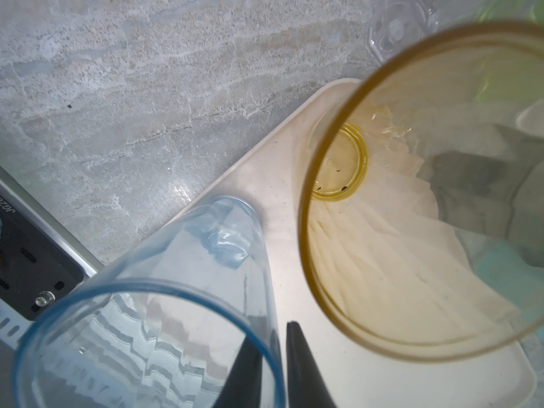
[request] How should I move, left or right, to get my gripper in line with the tray at (490, 380)?
[reply] right
[request] Estimate how much forward motion is left before the fingertips come level with the tray at (490, 380). (in centimetres)
[reply] Approximately 8.8 centimeters.
